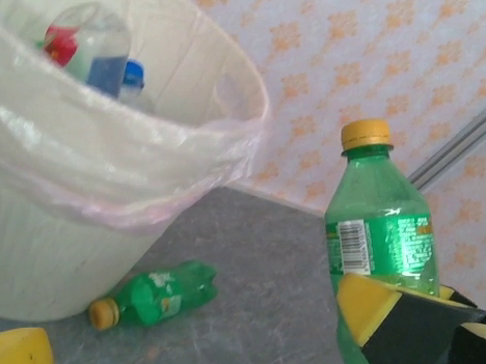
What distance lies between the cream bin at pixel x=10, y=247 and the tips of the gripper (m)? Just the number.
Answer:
0.301
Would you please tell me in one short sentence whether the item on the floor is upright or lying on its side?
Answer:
The item on the floor is lying on its side.
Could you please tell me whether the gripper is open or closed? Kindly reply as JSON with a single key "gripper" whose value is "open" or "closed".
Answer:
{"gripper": "closed"}
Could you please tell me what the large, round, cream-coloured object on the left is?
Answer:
A bin with a plastic liner
